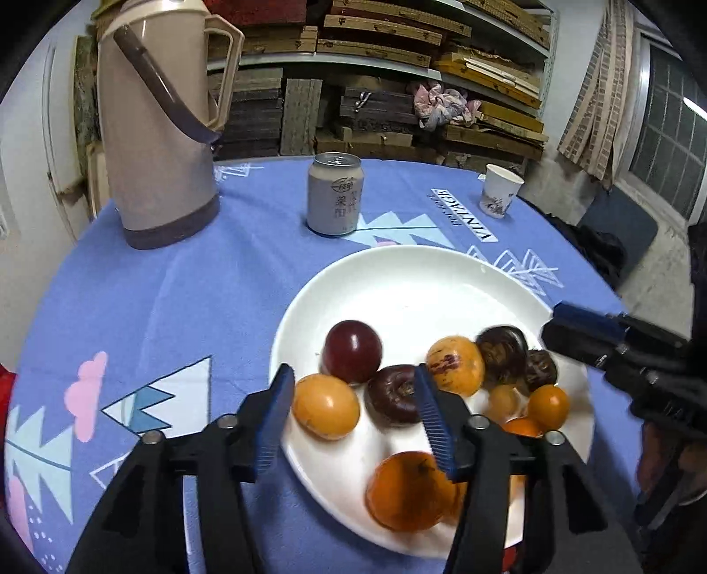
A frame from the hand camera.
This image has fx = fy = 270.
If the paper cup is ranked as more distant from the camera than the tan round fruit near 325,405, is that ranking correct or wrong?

Correct

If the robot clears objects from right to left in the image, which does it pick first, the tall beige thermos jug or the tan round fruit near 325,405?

The tan round fruit

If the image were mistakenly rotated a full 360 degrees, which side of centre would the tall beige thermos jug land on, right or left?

Left

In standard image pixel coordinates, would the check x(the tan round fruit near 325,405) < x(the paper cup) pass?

Yes

